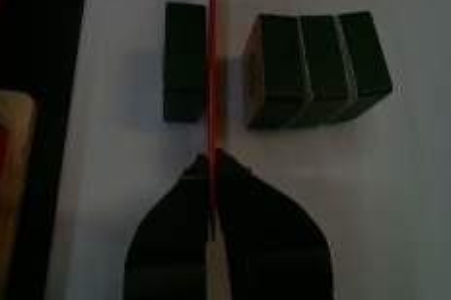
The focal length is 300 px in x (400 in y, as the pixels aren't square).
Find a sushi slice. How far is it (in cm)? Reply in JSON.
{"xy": [183, 59], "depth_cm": 13.0}
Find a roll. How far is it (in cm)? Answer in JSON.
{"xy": [317, 67], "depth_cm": 13.2}
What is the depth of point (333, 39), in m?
0.137
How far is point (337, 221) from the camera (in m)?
0.152
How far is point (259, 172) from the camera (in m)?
0.153
